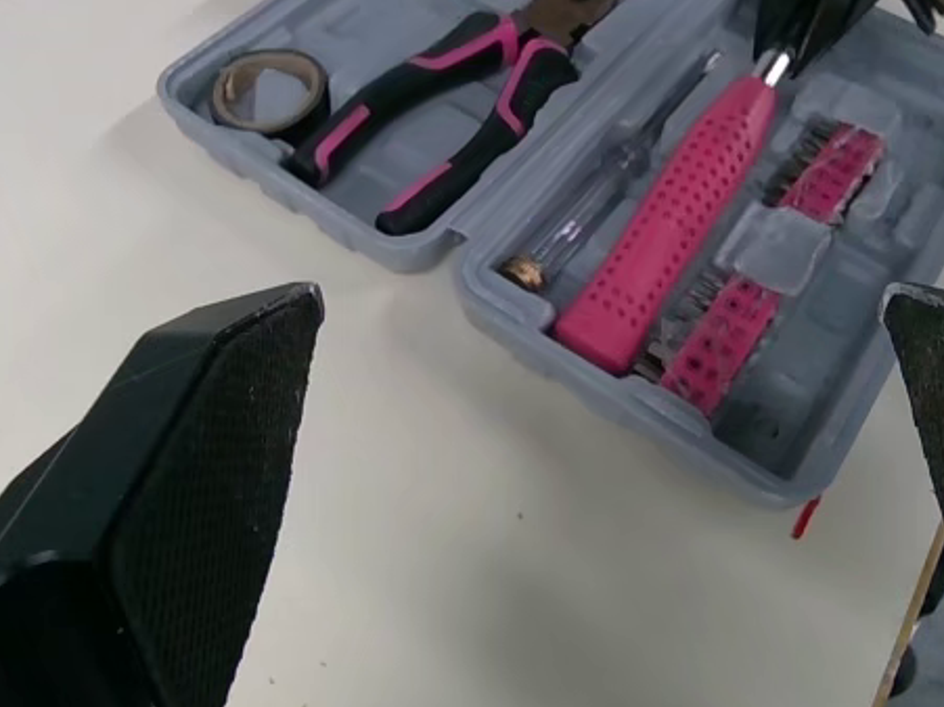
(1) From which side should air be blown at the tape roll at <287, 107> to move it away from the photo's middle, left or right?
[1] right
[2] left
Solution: [1] right
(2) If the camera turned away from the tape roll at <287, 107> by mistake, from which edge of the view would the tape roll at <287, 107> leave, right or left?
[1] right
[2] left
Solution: [2] left
